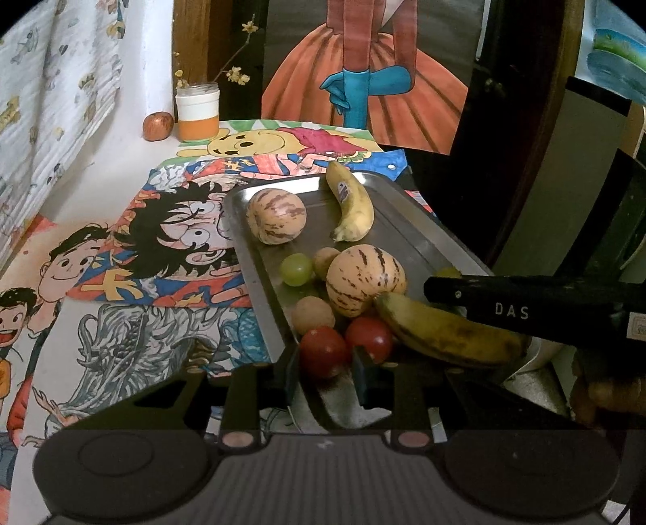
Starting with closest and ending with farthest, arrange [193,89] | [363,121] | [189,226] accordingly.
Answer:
[189,226], [193,89], [363,121]

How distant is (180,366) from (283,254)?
13.5 cm

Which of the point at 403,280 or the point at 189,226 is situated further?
the point at 189,226

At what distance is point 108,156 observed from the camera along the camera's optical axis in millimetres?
393

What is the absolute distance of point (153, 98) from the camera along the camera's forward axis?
0.48m

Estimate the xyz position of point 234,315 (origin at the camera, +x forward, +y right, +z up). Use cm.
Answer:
(20.6, -6.5, -2.6)

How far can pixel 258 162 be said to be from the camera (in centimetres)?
38.2

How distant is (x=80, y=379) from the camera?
141 mm

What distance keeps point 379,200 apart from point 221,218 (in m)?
0.18

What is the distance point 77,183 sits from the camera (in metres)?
0.32

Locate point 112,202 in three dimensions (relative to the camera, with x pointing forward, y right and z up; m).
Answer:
(0.311, -0.279, 0.101)

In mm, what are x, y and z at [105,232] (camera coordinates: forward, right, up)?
(266, -246, 52)

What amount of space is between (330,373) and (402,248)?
16.6cm

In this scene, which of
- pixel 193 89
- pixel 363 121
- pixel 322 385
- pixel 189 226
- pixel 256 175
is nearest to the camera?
pixel 322 385

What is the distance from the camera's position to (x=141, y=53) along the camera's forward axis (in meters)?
0.39

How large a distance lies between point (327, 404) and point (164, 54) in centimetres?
68.9

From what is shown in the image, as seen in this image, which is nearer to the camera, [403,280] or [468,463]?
[468,463]

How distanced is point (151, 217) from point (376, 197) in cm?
26.6

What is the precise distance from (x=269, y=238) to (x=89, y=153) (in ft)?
1.24

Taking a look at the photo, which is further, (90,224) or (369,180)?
(369,180)

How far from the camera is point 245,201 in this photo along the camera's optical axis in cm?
32.1

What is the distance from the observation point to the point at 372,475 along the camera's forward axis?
0.05m

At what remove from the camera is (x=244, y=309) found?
0.21 meters
